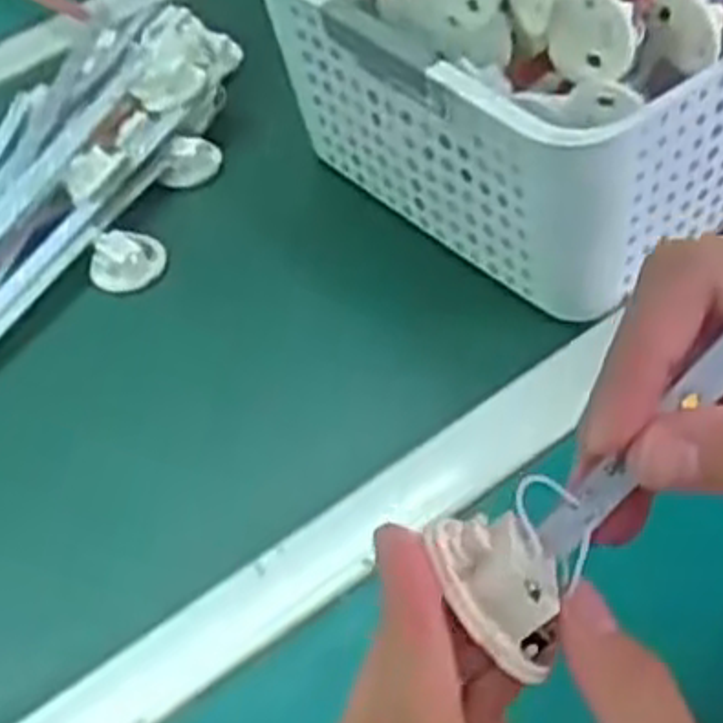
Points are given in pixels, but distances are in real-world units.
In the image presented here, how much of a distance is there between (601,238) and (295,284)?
6.86 inches

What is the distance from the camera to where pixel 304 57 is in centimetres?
63.0

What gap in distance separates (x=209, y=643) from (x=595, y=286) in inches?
9.35

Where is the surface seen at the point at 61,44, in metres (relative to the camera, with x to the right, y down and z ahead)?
(-0.175, -0.184, 0.768)

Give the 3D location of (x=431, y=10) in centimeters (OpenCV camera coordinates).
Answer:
(3.1, -15.1, 55.3)

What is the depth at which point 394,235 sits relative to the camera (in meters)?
0.652

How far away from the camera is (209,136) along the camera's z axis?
0.714 meters

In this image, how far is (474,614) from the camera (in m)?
0.228

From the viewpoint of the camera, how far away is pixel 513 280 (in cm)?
59.3

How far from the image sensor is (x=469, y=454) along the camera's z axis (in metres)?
0.539

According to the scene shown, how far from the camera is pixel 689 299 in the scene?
0.242m

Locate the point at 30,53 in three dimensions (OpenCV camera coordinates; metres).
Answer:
(-0.194, -0.179, 0.771)

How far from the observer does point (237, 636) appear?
0.491 metres

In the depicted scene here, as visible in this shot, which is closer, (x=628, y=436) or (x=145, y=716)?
(x=628, y=436)

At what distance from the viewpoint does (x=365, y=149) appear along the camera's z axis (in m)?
0.641

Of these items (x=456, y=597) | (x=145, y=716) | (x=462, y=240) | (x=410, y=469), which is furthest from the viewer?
(x=462, y=240)

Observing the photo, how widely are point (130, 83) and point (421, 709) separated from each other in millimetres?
562

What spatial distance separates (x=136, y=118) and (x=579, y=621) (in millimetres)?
523

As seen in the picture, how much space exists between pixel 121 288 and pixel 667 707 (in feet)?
1.520

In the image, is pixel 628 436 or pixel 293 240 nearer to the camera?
pixel 628 436

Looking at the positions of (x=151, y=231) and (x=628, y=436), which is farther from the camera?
(x=151, y=231)

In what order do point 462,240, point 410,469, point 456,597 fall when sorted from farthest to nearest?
point 462,240
point 410,469
point 456,597

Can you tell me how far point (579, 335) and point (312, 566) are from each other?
6.71 inches
